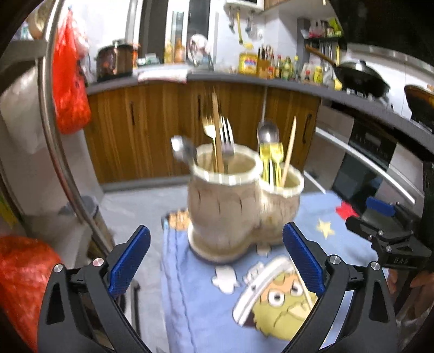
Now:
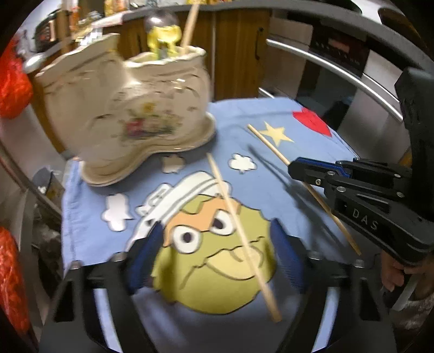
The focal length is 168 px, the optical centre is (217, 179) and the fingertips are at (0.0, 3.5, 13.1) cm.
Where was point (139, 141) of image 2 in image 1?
[249, 234]
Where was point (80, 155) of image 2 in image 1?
[206, 235]
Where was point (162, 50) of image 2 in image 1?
[269, 165]
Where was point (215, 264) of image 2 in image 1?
[292, 312]
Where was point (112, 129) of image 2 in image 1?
[246, 230]
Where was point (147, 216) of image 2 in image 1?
[251, 283]
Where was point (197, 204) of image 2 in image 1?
[282, 277]
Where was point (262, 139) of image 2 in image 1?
[319, 235]
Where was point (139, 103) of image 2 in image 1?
[266, 216]
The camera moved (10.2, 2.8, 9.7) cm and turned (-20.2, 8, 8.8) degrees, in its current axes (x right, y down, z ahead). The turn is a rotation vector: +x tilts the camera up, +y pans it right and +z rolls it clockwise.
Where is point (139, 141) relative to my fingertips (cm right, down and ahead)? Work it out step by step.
Match in image 1: (249, 234)
Lens distortion: too large to triangulate
Depth ≈ 15.6 cm
Right of the camera ≈ -8.1 cm
Down from the camera ≈ -3.9 cm
From the fingertips = (right, down, depth) - fingertips = (-8.1, -3.9, 15.6) - (0.0, 3.5, 13.1) = (-8.1, -7.4, 2.5) cm
Between the fingers? no
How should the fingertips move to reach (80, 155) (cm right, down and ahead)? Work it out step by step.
Match in image 1: (206, 235)
Lens distortion: too large to triangulate
Depth ≈ 12.0 cm
Right of the camera ≈ -13.1 cm
Down from the camera ≈ -2.3 cm
From the fingertips = (right, down, depth) - fingertips = (-13.1, -2.3, 12.0) - (0.0, 3.5, 13.1) = (-13.1, -5.8, -1.1) cm
Between the fingers? no
